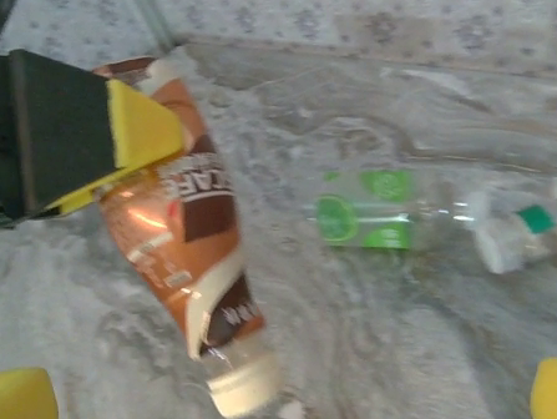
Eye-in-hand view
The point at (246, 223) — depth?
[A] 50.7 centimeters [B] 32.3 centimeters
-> A
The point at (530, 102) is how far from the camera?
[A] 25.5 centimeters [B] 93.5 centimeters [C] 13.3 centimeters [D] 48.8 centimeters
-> D
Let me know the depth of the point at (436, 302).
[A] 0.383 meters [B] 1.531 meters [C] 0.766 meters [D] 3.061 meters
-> A
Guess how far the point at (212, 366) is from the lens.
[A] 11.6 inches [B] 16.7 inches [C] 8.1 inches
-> C
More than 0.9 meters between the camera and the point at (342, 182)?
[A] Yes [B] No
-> B
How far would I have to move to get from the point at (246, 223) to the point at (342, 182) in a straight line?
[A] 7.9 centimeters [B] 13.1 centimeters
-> B
